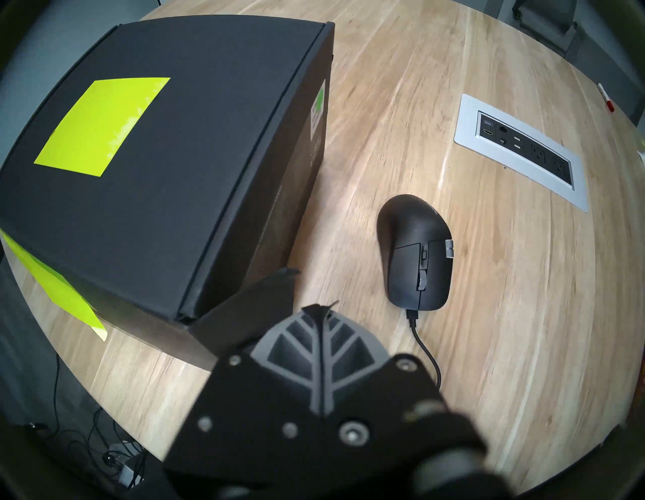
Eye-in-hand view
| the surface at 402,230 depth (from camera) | 230 millimeters |
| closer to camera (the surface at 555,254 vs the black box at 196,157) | the black box at 196,157 |
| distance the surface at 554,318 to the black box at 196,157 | 381 millimeters |
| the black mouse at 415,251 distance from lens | 220 millimeters |
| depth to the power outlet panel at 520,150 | 318 millimeters |
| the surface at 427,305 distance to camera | 218 millimeters |
